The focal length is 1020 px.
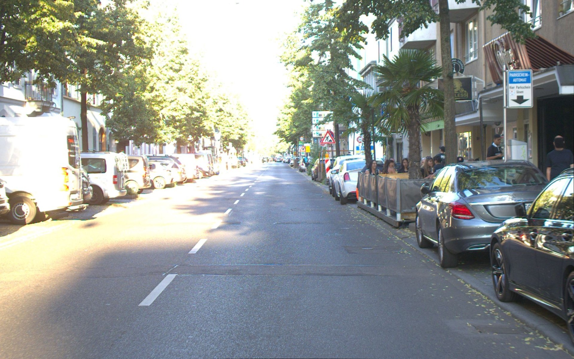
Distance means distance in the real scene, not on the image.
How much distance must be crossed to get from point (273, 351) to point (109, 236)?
43.3 ft

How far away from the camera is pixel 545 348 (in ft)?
28.6

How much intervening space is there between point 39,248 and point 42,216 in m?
6.23

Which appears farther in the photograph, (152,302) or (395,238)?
(395,238)

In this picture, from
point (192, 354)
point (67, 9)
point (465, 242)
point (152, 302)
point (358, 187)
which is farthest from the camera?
point (358, 187)

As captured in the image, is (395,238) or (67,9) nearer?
(395,238)

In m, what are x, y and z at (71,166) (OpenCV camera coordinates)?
(-5.19, -0.23, 24.84)

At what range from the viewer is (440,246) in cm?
1709

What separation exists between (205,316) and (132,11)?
32877mm

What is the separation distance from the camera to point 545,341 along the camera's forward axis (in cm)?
904

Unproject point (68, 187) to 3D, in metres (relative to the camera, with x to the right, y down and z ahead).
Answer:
(-5.26, 0.27, 24.85)

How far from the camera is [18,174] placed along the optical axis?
2483 centimetres

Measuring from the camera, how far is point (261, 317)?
10.1 m

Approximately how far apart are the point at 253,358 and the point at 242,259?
7926mm

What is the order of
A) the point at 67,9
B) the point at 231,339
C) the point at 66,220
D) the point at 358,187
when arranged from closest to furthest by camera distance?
the point at 231,339 < the point at 67,9 < the point at 66,220 < the point at 358,187

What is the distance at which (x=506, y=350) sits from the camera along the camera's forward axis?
8.62m

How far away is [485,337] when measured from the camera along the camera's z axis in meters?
9.05

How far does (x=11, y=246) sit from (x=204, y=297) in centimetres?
910

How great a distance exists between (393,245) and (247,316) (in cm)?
862

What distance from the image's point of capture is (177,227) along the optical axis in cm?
2373

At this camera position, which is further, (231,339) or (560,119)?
(560,119)

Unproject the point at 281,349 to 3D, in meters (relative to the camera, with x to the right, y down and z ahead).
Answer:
(-0.03, 1.42, 8.47)

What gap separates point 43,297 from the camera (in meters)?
11.7
